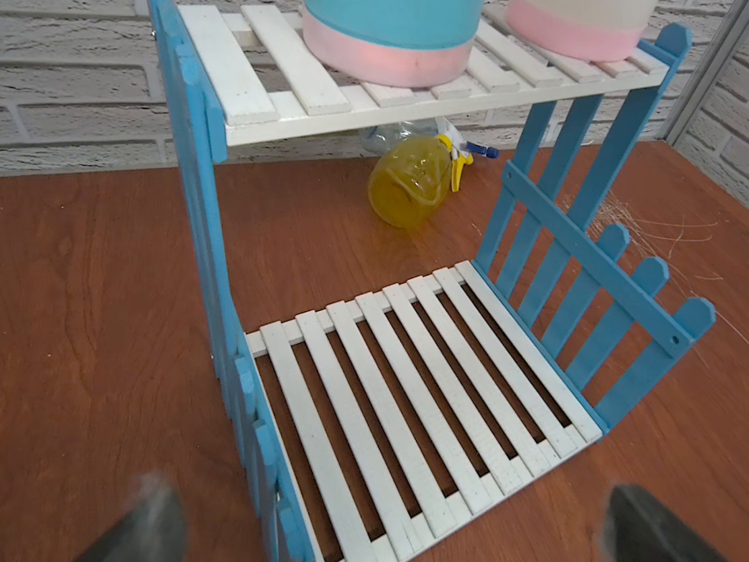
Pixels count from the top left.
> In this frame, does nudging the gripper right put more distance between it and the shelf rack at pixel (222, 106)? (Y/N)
Y
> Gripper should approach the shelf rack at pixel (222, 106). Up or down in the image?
up
